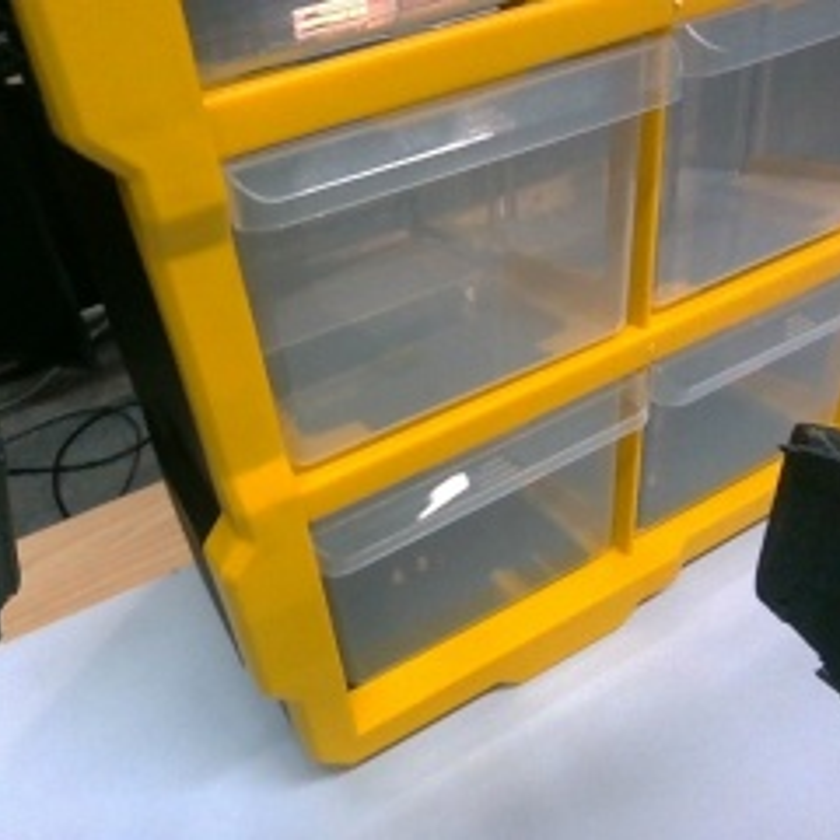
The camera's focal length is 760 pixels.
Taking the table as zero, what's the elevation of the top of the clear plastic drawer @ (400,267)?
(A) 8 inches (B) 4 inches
A
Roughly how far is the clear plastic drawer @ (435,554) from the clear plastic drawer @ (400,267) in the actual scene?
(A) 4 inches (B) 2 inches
A
